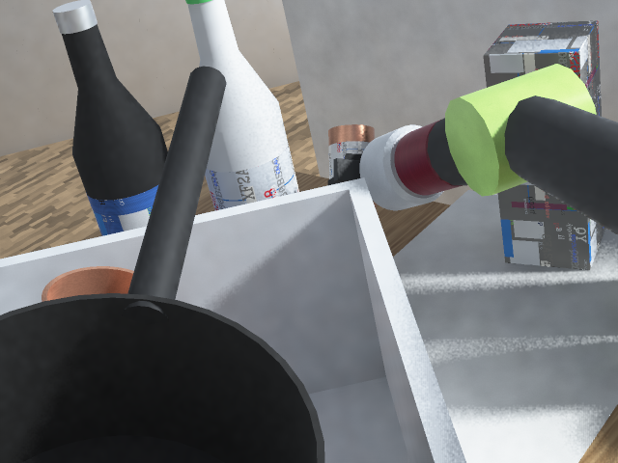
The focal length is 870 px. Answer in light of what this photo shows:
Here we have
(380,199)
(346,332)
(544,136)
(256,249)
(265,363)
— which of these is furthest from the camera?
(380,199)

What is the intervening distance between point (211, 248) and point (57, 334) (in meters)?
0.231

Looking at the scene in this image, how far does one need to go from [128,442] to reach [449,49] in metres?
0.719

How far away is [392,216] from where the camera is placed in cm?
90.8

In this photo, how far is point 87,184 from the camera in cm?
72.1

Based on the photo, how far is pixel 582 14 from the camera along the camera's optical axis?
35.13 inches

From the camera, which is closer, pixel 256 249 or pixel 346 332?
pixel 256 249

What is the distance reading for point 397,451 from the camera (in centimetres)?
61.0

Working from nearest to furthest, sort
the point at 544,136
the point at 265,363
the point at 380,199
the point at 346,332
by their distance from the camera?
the point at 265,363 < the point at 544,136 < the point at 346,332 < the point at 380,199

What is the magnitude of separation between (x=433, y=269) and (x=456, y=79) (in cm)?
32.7

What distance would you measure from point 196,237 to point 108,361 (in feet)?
0.687

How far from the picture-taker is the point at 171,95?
10.370ft

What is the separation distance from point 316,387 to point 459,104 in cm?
24.9

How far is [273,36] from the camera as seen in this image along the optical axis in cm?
312.5

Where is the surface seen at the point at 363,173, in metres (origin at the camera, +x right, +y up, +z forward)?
(0.044, 0.048, 0.711)

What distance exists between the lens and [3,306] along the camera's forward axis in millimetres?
620

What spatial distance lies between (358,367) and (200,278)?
145 millimetres

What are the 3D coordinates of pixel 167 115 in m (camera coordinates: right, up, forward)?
(-0.515, 0.424, 3.181)

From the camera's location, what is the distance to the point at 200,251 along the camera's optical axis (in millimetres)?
614

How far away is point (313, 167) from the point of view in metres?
2.544

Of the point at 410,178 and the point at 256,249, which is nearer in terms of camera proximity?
the point at 256,249

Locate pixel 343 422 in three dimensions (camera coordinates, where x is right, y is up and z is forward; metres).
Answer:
(0.025, -0.141, 0.648)
